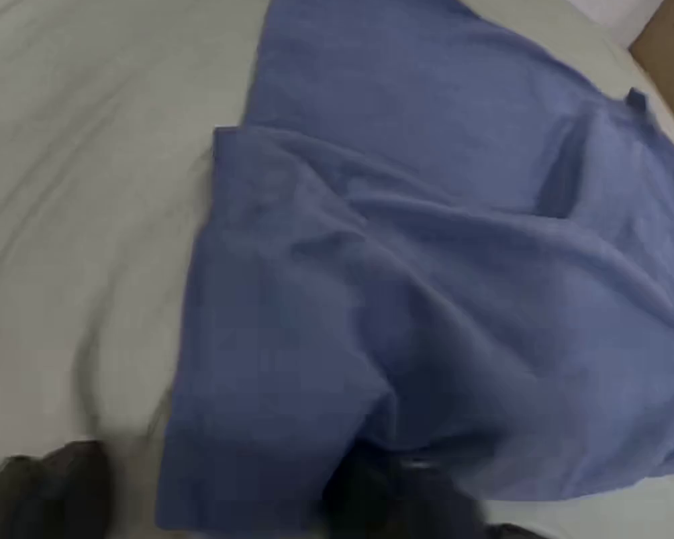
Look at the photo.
> How far back from the lens is the spot at (544, 191)? Use metres.
0.202 m
> What depth does the camera see the spot at (250, 80) at? Use metres.
0.159 m
> Distance of the spot at (250, 80) relative to the spot at (180, 325)? Use metres.
0.118 m
> The spot at (111, 254) — depth? Use metres.
0.104 m
> What's the camera depth reading for the spot at (315, 134)? Use metres.
0.154 m
> Would you say the spot at (180, 325) or the spot at (471, 35) is farther from the camera?
the spot at (471, 35)
> Measure the straight-line distance from the spot at (544, 191) to the spot at (315, 134). Use metres.
0.138 m
